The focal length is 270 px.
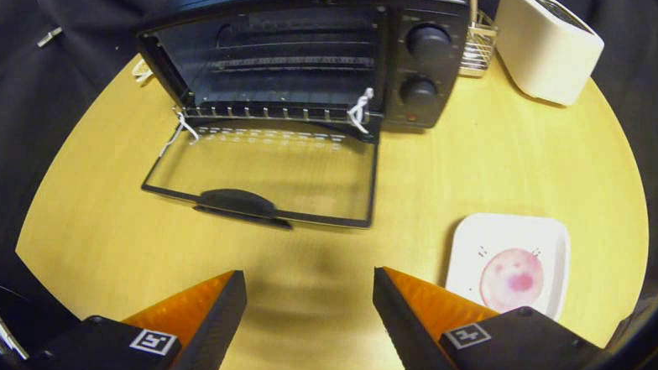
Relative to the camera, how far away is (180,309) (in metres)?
0.097

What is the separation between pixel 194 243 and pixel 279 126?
21.1 centimetres

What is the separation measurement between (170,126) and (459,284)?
0.504 metres

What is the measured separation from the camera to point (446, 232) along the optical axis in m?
0.271

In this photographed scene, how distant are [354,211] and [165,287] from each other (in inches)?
10.00

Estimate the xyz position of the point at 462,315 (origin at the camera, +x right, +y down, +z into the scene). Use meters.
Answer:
(0.058, 0.066, 0.092)

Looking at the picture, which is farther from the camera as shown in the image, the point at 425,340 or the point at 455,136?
the point at 455,136

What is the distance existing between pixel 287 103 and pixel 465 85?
12.26 inches

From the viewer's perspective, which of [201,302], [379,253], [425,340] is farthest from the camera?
[379,253]

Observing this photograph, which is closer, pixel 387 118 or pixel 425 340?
pixel 425 340

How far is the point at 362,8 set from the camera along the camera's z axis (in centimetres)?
16.7

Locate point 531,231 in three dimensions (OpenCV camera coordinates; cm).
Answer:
(23.7, 7.0, 24.5)

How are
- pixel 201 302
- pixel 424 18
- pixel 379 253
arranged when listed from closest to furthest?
pixel 201 302 → pixel 424 18 → pixel 379 253

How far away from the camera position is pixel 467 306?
9.9cm

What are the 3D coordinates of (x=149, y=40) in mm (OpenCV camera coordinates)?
(-197, -177, 206)

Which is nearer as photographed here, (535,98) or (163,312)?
(163,312)

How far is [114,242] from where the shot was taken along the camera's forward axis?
30.2 cm

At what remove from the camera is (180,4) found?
18.4 cm

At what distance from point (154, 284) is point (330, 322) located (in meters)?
0.219

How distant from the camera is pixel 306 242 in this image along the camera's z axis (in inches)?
11.34

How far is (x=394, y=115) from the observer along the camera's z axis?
0.962 ft

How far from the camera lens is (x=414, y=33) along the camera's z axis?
184mm

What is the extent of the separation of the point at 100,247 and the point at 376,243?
0.407m
